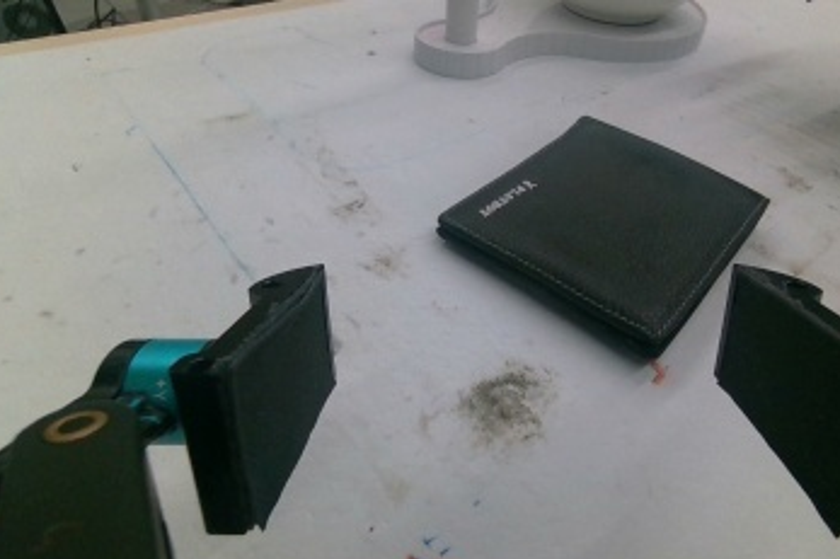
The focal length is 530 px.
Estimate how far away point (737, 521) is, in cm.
14.7
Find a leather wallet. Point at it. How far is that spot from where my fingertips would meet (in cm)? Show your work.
Where the fingertips would meet: pixel (524, 325), depth ≈ 11.4 cm
Leather wallet: pixel (613, 221), depth ≈ 21.4 cm
Forward = object depth - fingertip depth = 21.4 - 11.4 = 10.0 cm
Right of the fingertips ≈ 4.5 cm
Down from the fingertips ≈ -3.6 cm
Distance = sqrt(forward^2 + right^2 + down^2) = sqrt(10.0^2 + 4.5^2 + (-3.6)^2) = 11.5 cm
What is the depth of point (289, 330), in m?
0.085
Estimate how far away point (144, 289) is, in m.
0.188
